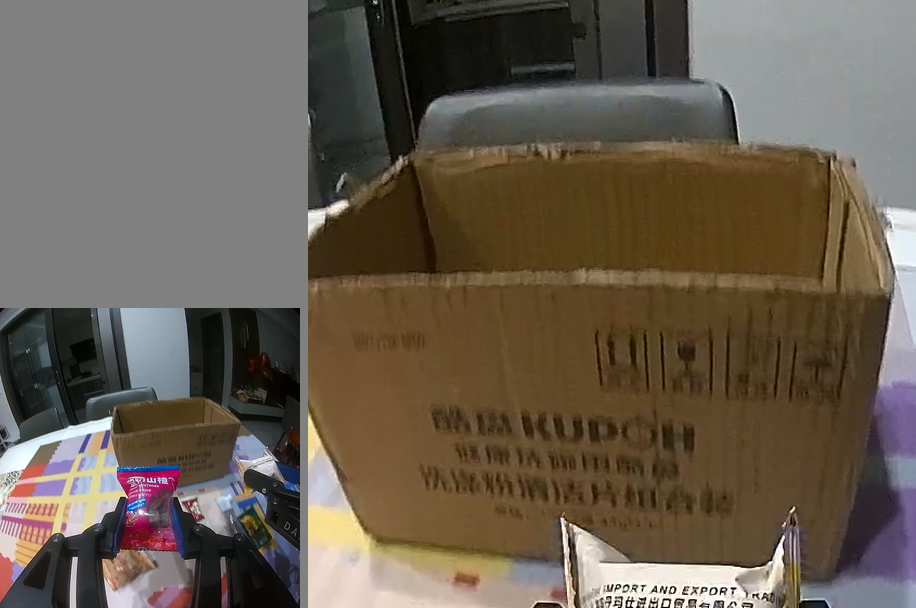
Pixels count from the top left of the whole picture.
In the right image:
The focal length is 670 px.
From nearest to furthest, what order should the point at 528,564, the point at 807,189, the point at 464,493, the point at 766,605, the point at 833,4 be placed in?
the point at 766,605
the point at 464,493
the point at 528,564
the point at 807,189
the point at 833,4

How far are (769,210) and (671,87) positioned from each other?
42.8 centimetres

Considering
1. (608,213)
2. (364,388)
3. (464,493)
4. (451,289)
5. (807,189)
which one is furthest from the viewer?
(608,213)

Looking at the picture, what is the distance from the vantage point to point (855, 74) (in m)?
1.271

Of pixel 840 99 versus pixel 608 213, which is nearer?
pixel 608 213

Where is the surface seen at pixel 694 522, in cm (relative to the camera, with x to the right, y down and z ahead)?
(3.3, 8.8, 25.9)

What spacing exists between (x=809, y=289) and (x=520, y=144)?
60.8 centimetres

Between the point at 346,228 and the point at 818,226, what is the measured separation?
0.766 feet

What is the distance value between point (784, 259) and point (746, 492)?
147 mm

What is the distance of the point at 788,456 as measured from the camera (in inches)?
9.07

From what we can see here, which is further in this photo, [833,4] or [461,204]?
[833,4]

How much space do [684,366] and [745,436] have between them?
36mm

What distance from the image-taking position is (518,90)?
0.760 meters

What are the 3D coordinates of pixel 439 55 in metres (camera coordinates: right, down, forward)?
(-0.953, -1.395, 3.442)

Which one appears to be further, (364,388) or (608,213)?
(608,213)

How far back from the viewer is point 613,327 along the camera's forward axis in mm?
216

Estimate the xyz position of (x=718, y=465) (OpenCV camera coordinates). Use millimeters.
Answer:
(39, 59, 239)

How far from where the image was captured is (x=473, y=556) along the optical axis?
306 millimetres

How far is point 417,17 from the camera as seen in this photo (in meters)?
3.371

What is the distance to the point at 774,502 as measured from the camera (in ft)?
0.802

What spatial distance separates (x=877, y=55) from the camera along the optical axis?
1.238 m

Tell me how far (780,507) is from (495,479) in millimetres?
117

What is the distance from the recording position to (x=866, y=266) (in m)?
0.236
